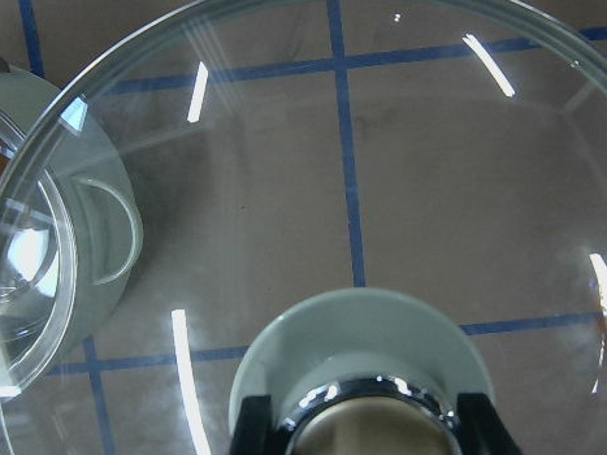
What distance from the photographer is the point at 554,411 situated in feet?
1.525

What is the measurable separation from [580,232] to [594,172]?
51 millimetres

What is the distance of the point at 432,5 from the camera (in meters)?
0.178

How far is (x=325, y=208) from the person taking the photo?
1.653ft

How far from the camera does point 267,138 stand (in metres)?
0.483

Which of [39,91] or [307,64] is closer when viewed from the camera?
[39,91]

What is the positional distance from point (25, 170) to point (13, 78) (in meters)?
0.266

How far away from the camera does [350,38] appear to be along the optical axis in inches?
18.21

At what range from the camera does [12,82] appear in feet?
1.323

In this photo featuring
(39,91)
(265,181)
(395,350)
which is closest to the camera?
(395,350)

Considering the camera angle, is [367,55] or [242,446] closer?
[242,446]

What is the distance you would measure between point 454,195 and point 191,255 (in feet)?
0.717

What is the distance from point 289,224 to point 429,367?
14.13 inches

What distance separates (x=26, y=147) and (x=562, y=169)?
1.337 ft

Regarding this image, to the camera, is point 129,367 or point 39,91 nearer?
point 39,91

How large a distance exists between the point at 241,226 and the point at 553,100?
0.268 meters

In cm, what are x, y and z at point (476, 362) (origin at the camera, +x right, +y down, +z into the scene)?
(4.6, 3.6, 15.9)

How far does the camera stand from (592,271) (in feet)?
1.589

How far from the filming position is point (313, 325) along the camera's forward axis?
159 millimetres

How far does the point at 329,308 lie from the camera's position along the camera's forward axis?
0.160 meters

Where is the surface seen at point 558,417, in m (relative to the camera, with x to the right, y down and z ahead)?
(0.189, 0.142, 0.446)

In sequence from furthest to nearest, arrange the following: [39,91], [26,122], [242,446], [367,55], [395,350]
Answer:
[367,55], [39,91], [26,122], [395,350], [242,446]

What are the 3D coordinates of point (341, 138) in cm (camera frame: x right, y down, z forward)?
(3.1, -7.2, 48.5)
